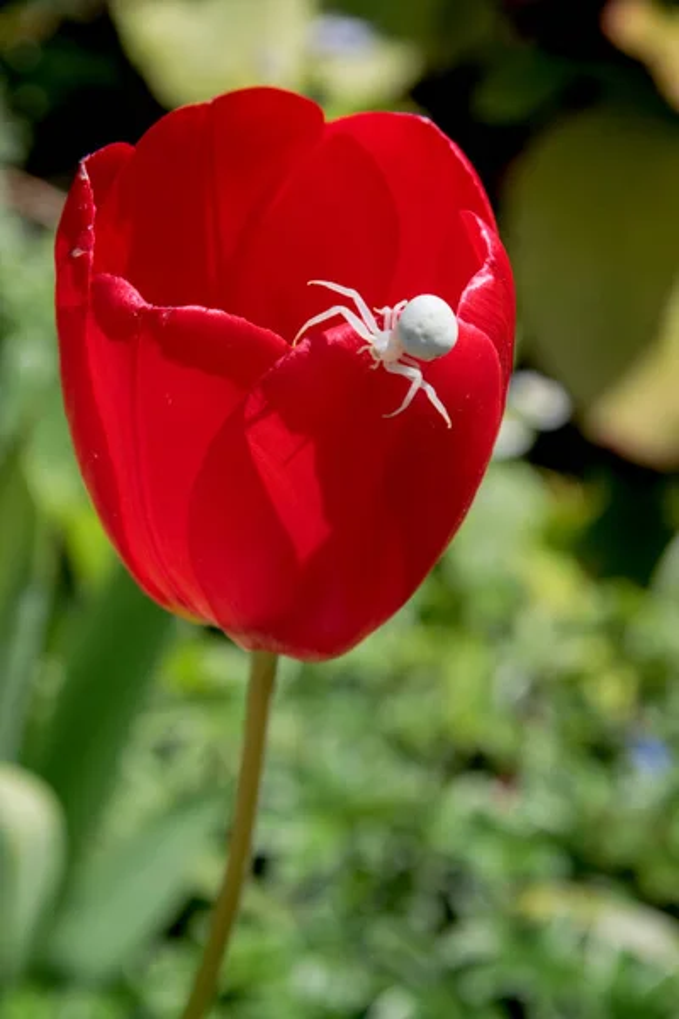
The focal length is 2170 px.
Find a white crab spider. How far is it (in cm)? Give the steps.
Pixel: (398, 337)
Opposite edges: (309, 284), (442, 355)
Span in pixels = sqrt((442 - 309)**2 + (355 - 284)**2) = 151 px
Actual span ~ 1.6 cm
Depth = focal length * actual span / span in pixels = 2170 * 1.6 / 151 = 23.0 cm
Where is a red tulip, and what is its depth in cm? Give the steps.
Pixel: (230, 379)
Opposite edges: (265, 89), (291, 654)
Span in pixels = sqrt((291 - 265)**2 + (654 - 89)**2) = 566 px
Actual span ~ 6.3 cm
Depth = focal length * actual span / span in pixels = 2170 * 6.3 / 566 = 24.2 cm
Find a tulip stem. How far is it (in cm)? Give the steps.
Pixel: (236, 834)
Opposite edges: (199, 1018), (270, 654)
Span in pixels = sqrt((270 - 199)**2 + (1018 - 654)**2) = 371 px
Actual span ~ 4.4 cm
Depth = focal length * actual span / span in pixels = 2170 * 4.4 / 371 = 25.7 cm
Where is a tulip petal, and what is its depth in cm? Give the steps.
Pixel: (84, 359)
Opposite edges: (84, 162), (158, 600)
Span in pixels = sqrt((158 - 84)**2 + (600 - 162)**2) = 444 px
Actual span ~ 5.0 cm
Depth = focal length * actual span / span in pixels = 2170 * 5.0 / 444 = 24.4 cm
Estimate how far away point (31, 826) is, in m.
0.367
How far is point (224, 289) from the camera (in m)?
0.271
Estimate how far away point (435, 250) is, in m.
0.262
